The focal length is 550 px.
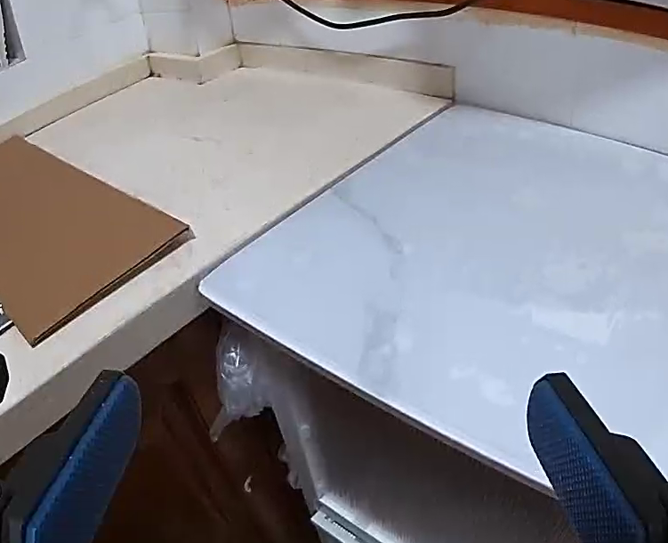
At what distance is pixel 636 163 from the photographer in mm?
467

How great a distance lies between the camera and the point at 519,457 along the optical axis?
0.26 meters

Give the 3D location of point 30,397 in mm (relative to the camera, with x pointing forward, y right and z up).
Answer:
(330, -208, -89)

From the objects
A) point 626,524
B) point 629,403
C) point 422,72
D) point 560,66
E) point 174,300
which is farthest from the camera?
point 422,72

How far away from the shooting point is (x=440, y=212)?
445 millimetres

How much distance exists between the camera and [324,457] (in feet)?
1.73

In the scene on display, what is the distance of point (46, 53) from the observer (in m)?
0.74

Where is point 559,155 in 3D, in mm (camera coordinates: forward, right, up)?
(495, 219, 110)

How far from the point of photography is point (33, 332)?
36.8 cm

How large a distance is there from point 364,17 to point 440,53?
11.7 cm

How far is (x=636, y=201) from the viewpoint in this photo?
421 millimetres

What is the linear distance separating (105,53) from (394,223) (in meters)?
0.66

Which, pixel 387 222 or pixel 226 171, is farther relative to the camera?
pixel 226 171

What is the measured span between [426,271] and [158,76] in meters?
0.70

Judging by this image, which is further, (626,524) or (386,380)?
(386,380)

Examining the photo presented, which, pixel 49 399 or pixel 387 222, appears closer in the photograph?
pixel 49 399

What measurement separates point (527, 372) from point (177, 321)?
259 mm

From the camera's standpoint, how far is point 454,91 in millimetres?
617

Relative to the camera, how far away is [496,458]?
0.27 metres

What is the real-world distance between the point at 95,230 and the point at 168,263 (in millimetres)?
100

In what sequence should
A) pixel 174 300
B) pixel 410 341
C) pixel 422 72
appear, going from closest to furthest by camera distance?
pixel 410 341, pixel 174 300, pixel 422 72

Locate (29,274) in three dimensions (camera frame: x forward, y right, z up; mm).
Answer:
(428, -265, -6)

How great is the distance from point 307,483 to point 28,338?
338mm
